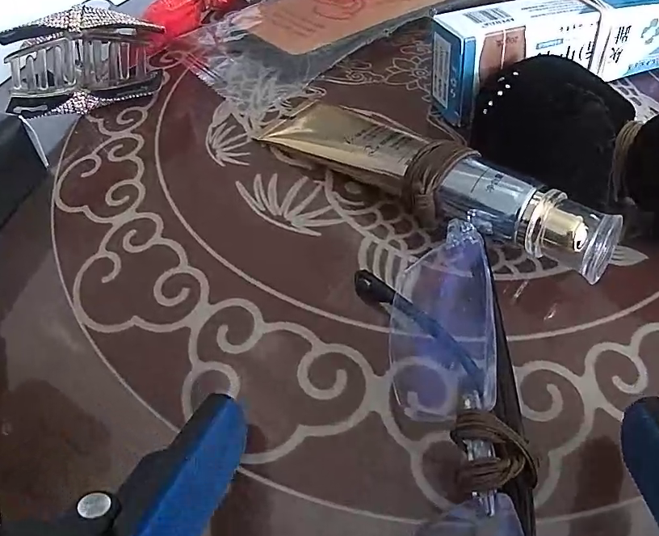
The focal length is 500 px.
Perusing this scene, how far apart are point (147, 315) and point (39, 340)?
0.144 ft

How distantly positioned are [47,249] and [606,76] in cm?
25.5

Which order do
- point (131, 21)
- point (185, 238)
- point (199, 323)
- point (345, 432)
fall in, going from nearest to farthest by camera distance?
point (345, 432)
point (199, 323)
point (185, 238)
point (131, 21)

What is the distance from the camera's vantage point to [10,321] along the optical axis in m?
0.155

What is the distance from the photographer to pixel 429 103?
0.198m

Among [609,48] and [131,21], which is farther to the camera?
[131,21]

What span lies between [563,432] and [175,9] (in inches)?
10.79

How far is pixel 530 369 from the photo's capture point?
12.4 centimetres

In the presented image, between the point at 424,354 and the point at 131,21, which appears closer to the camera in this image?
the point at 424,354

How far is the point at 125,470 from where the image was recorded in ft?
0.394

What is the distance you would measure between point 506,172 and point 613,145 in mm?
34

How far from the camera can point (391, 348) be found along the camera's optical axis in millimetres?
133

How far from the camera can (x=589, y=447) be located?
0.108 m

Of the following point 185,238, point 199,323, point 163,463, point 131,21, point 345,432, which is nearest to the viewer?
point 163,463

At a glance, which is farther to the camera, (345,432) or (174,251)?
(174,251)

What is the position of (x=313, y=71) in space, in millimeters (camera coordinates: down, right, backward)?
(-86, -9, -209)

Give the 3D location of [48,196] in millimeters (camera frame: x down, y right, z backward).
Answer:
(-30, -126, -193)

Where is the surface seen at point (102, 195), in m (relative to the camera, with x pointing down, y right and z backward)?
(-0.029, -0.094, -0.187)

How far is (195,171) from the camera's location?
0.187 metres

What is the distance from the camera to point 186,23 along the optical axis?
0.249m

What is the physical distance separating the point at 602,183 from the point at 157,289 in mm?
141

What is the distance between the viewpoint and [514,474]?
0.290 ft
